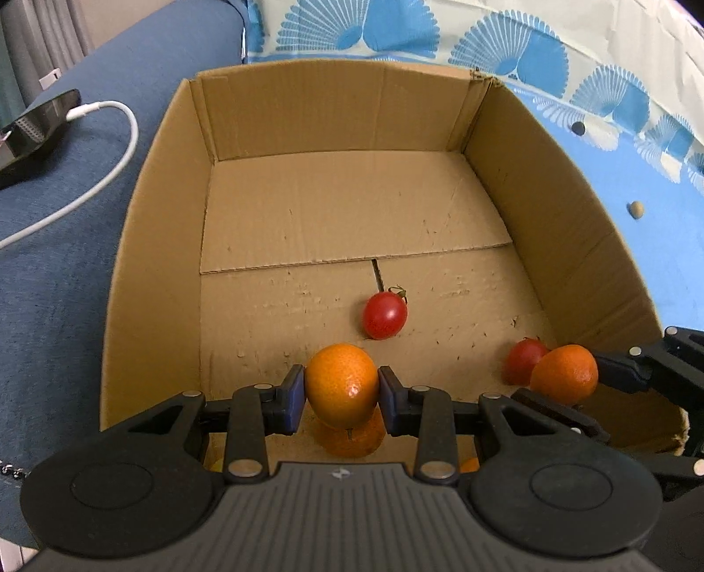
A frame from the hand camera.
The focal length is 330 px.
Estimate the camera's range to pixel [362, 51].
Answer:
44.2 centimetres
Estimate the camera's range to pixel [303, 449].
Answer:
18.1 centimetres
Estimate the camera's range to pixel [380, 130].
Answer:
28.8 centimetres
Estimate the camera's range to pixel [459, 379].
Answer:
20.9 centimetres
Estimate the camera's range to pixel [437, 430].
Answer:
7.7 centimetres
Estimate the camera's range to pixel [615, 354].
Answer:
12.2 centimetres
